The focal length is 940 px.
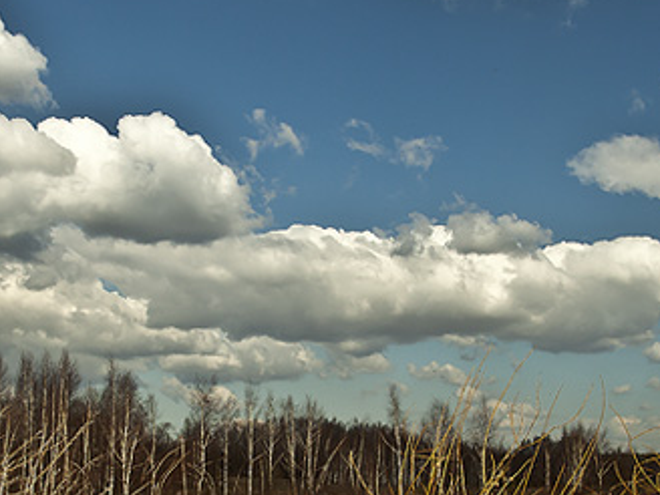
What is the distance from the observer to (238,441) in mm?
60979

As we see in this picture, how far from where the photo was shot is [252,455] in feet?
175

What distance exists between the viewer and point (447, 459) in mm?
4150

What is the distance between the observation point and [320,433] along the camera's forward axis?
63.9 metres

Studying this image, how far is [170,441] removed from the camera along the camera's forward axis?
56258 millimetres
